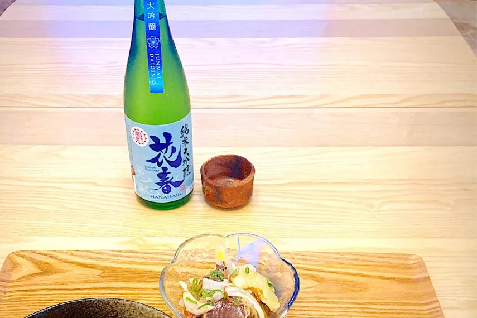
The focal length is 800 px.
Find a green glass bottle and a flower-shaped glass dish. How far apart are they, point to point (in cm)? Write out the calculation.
Green glass bottle: at (155, 95), depth ≈ 80.0 cm
Flower-shaped glass dish: at (239, 253), depth ≈ 74.6 cm
Offset across the image ≈ 17.8 cm
Depth offset = 80.0 - 74.6 = 5.4 cm
Distance = √(offset across the image² + depth offset²) = √(17.8² + 5.4²) = 18.6 cm
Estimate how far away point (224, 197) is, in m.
0.828
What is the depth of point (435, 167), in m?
0.897
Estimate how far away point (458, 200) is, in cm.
85.1
